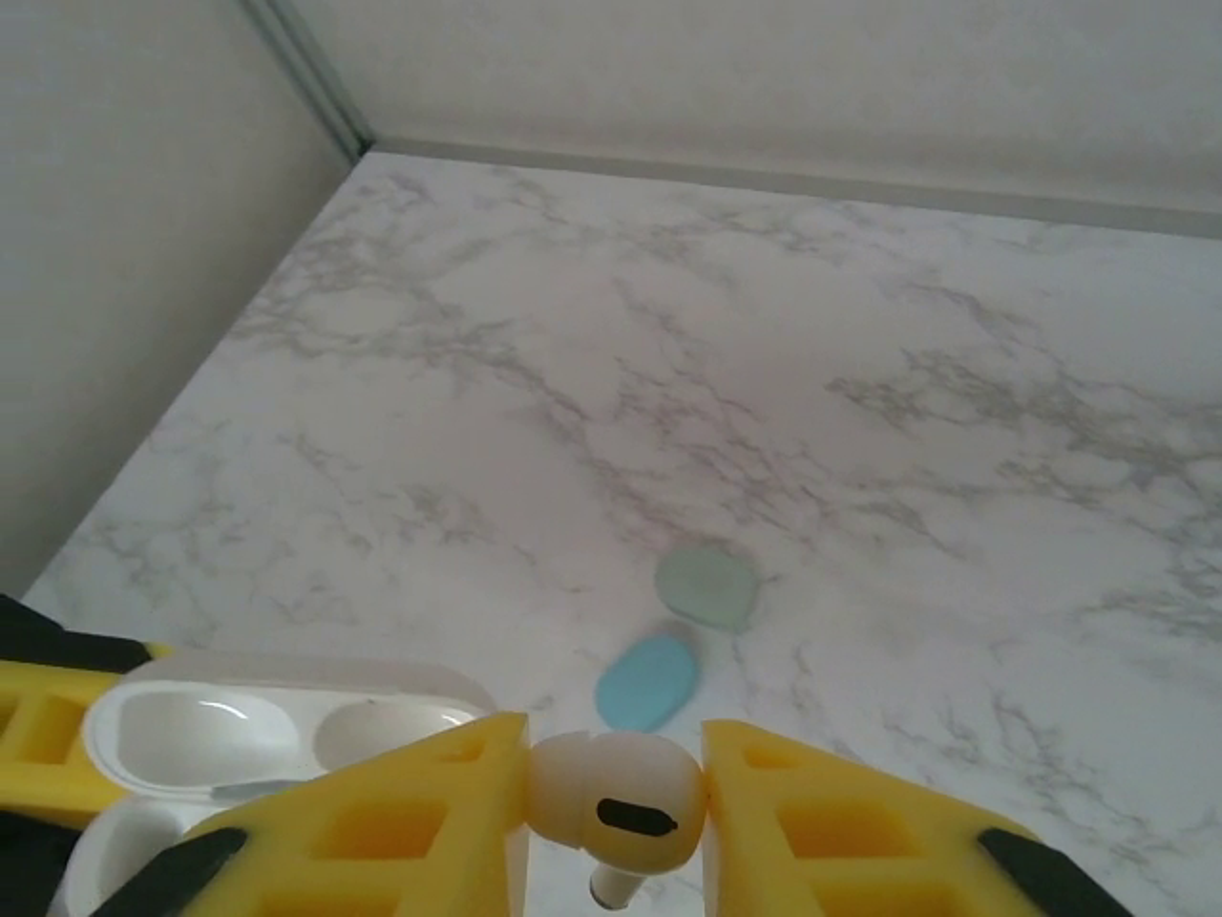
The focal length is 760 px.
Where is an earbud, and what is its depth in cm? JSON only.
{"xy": [621, 797], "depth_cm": 8.3}
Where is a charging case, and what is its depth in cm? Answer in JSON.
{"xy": [205, 730], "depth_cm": 11.0}
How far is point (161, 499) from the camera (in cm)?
62.4
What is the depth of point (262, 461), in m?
0.61
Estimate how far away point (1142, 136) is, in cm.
48.0
